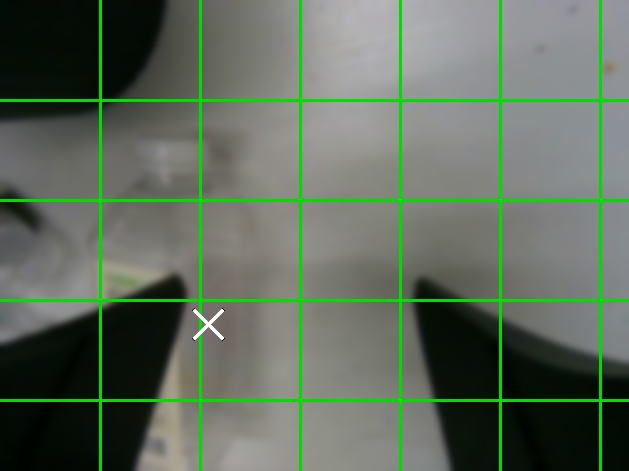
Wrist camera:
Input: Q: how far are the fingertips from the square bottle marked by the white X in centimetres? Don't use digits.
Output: eleven centimetres
